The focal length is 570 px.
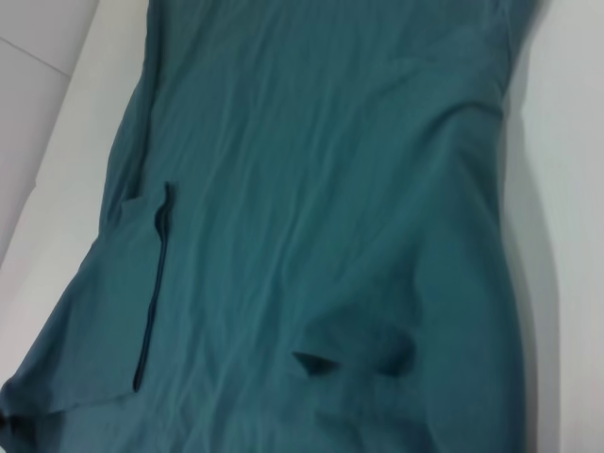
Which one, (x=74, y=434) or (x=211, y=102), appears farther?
(x=211, y=102)

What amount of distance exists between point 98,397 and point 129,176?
0.22 m

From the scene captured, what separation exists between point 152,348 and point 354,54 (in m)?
0.25

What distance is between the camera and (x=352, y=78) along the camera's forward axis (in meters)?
0.37

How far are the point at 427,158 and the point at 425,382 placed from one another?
111 millimetres

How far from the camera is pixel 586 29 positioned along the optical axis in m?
0.26

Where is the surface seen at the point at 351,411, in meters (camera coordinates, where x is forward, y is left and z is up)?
(0.270, -0.021, -0.086)

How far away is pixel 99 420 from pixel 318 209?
0.811ft

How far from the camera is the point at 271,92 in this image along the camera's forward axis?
1.471ft

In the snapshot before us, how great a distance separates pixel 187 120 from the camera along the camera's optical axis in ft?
1.80

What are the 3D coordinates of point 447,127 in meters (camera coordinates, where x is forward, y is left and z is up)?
(0.288, -0.070, 0.051)

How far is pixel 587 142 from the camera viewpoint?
0.24 meters

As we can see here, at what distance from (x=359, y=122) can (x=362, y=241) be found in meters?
0.08

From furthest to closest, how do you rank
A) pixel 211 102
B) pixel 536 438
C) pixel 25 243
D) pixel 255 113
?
pixel 25 243 > pixel 211 102 > pixel 255 113 > pixel 536 438

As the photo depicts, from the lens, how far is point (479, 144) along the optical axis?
0.27 metres

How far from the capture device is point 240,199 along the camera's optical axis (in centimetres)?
41.8

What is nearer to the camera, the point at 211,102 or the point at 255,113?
the point at 255,113

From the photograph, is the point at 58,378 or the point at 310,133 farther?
the point at 58,378

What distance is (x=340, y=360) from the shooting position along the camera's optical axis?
0.28 m

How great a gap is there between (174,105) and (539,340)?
1.506 feet

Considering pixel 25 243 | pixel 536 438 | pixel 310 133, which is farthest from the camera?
pixel 25 243

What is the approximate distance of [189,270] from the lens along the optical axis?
430 mm

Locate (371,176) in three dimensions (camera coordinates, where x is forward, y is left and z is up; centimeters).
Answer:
(32.0, -3.6, 3.0)
